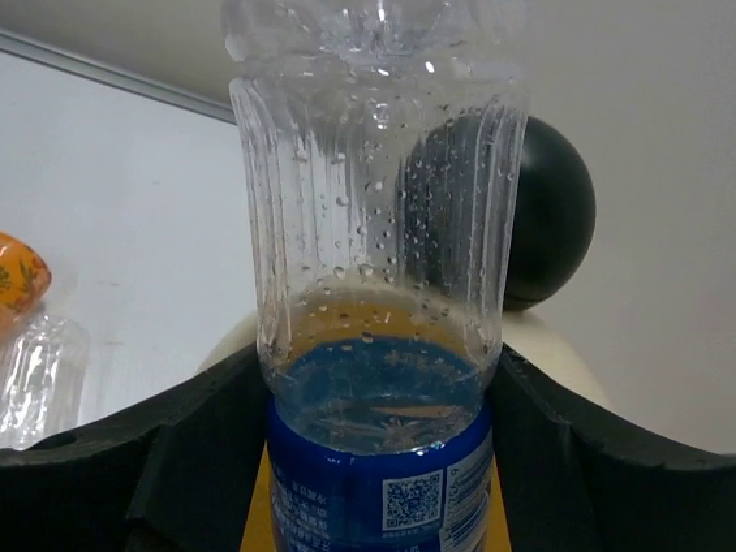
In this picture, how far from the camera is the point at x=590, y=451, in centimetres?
6.8

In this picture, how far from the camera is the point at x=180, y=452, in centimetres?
8.7

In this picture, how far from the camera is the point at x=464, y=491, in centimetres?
11.4

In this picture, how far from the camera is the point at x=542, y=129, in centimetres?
16.8

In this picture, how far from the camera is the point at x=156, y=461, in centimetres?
7.9

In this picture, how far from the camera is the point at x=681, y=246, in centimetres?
40.2

